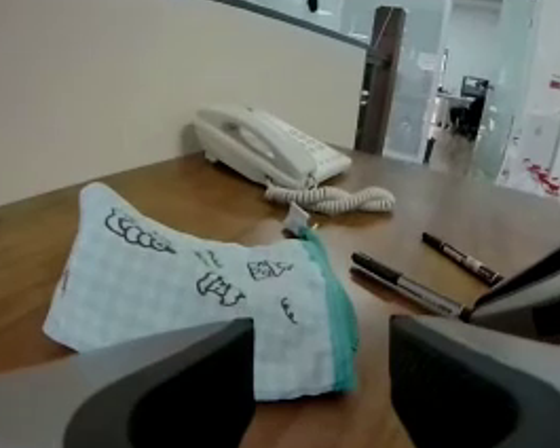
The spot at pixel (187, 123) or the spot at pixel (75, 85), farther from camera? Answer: spot at pixel (187, 123)
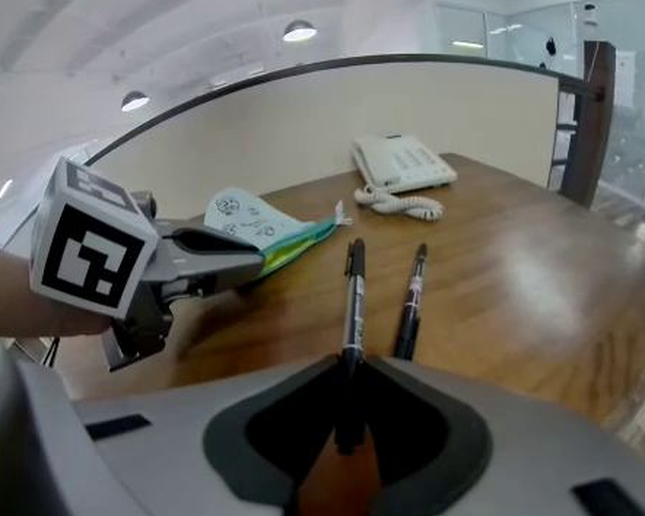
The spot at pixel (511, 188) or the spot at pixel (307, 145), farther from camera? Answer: spot at pixel (307, 145)
